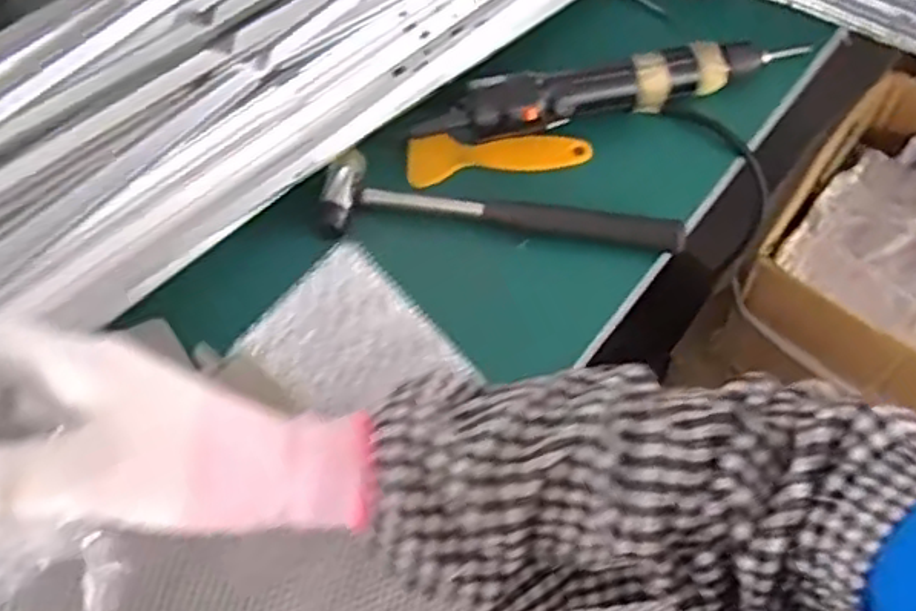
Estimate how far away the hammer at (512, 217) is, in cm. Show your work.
Opposite edges: (319, 203), (681, 221)
Real span across the line of sight ≈ 24.7 cm
Apparent span = √((681 − 319)² + (221 − 203)²) = 362 px
Focal length ≈ 850 px
Depth = focal length × real span ÷ apparent span = 850 × 24.7 ÷ 362 = 58.0 cm
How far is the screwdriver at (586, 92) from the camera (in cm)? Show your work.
Opposite edges: (425, 121), (805, 54)
Real span across the line of sight ≈ 27.3 cm
Apparent span = √((805 − 425)² + (121 − 54)²) = 386 px
Depth = focal length × real span ÷ apparent span = 850 × 27.3 ÷ 386 = 60.1 cm
